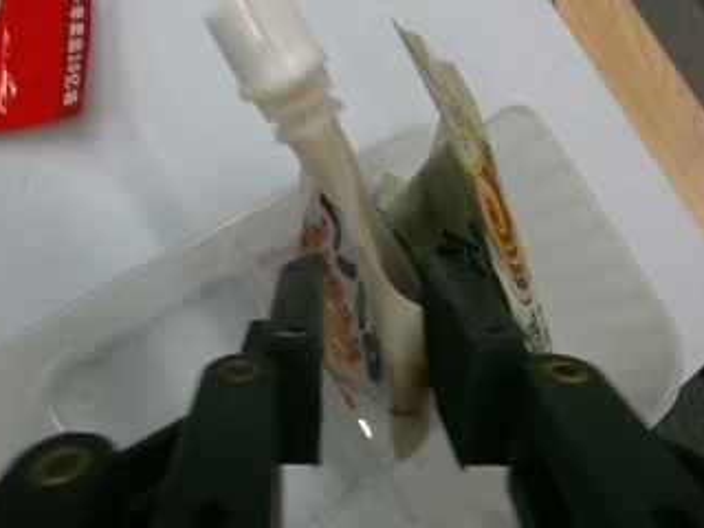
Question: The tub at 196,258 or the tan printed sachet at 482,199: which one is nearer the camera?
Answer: Going with the tan printed sachet.

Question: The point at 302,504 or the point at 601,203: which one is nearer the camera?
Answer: Going with the point at 302,504.

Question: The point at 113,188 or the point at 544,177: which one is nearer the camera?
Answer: Going with the point at 544,177.

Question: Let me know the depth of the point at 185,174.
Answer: That's 24 centimetres.

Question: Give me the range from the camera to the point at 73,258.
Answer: Maybe 22 centimetres.

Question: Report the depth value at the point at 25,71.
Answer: Around 21 centimetres.

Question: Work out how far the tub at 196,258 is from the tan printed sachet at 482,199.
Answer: Roughly 17 centimetres.

